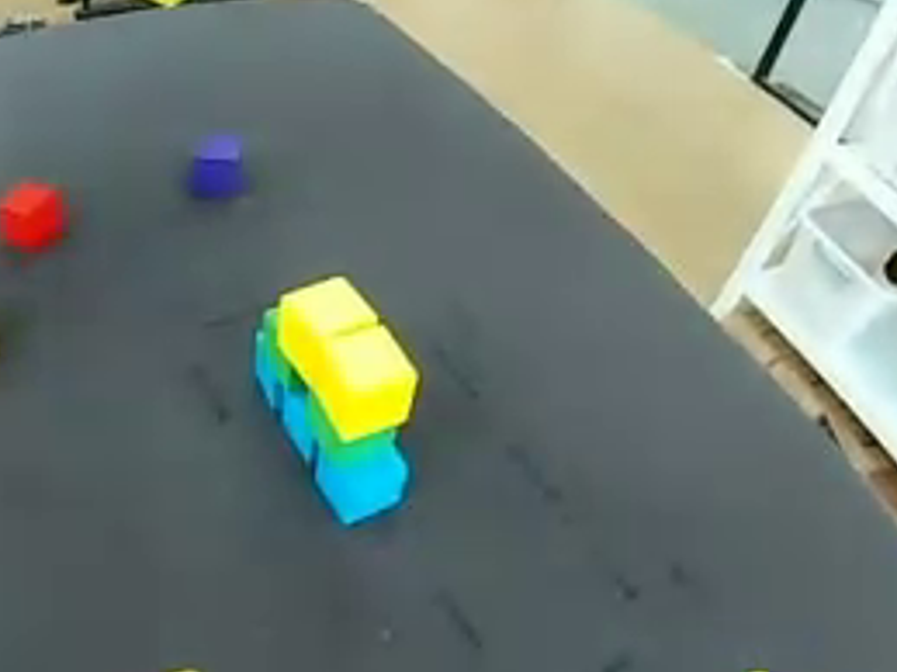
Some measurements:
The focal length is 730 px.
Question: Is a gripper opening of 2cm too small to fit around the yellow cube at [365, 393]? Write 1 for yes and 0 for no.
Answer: 1

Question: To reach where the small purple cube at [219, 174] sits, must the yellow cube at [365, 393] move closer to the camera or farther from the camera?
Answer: Farther.

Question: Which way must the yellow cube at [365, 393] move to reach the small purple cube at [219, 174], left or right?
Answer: Left.

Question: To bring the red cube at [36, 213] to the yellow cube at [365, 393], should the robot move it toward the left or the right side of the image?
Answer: Right.

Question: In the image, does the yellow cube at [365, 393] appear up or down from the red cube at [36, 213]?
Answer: Down.

